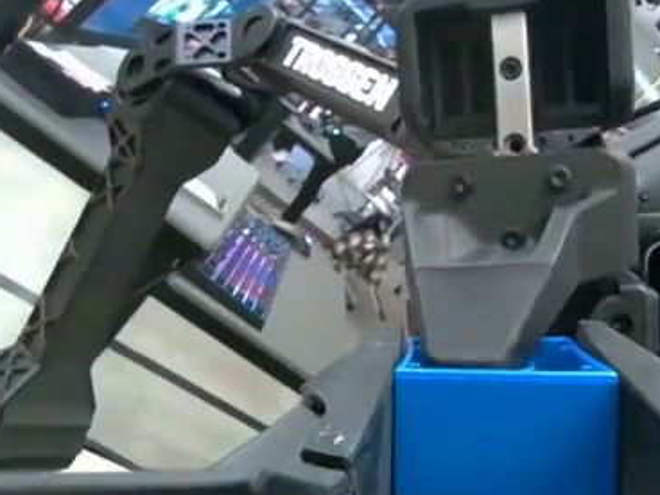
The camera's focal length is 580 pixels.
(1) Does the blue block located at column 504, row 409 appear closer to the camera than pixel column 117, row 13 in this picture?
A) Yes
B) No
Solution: A
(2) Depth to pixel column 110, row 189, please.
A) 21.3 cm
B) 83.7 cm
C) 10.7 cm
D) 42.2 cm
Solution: D
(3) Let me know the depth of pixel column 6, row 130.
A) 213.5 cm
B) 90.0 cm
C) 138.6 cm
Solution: B
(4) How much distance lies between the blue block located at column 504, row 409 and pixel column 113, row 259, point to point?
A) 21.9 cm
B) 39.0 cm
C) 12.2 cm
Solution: B
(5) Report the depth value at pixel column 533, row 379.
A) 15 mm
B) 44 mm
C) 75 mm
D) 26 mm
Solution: C
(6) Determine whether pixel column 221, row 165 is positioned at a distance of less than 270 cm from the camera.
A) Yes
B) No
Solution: A
